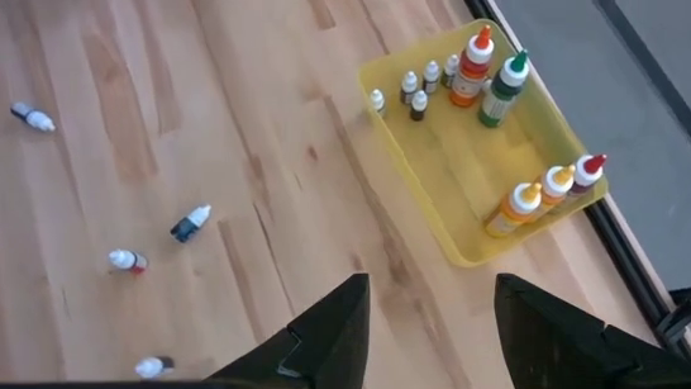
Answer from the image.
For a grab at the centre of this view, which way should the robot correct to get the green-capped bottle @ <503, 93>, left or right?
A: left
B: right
B: right
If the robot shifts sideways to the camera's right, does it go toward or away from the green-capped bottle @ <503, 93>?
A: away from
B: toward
B: toward
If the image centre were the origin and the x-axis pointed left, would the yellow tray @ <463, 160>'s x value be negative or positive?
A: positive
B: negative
B: negative
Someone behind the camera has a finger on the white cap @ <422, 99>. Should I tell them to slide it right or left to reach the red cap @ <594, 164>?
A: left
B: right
B: right
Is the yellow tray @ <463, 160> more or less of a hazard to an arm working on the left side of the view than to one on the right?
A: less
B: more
A: less
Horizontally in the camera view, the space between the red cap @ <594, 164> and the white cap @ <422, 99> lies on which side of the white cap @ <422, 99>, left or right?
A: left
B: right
B: right
